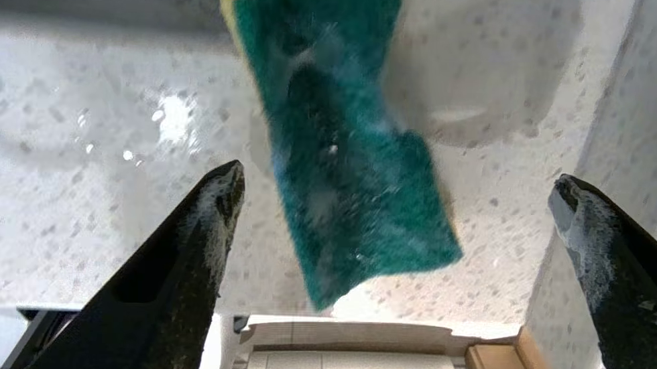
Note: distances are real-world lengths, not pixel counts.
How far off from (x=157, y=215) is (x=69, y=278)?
4.4 cm

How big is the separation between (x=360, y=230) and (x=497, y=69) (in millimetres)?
67

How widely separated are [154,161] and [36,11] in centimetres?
5.3

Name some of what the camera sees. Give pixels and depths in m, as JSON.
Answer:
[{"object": "sponge", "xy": [345, 144], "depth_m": 0.128}]

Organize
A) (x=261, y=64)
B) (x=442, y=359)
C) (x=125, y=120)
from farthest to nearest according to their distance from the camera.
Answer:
1. (x=442, y=359)
2. (x=125, y=120)
3. (x=261, y=64)

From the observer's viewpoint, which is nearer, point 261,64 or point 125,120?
point 261,64

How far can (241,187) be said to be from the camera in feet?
0.42

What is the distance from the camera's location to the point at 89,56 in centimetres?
13.4

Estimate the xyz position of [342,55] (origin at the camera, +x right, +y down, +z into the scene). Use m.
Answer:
(0.004, -0.035, 0.119)

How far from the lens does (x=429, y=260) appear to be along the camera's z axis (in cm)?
14.3

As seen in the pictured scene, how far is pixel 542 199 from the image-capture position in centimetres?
15.4

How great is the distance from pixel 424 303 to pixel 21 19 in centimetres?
16.6

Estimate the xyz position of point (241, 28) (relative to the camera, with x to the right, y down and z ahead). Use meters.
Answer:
(-0.023, -0.041, 0.117)

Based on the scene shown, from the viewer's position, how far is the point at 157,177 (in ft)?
0.49

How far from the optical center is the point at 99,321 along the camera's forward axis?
0.07 metres

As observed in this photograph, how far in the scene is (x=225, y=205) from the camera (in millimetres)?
113

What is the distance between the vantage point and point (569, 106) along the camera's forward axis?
0.14 m
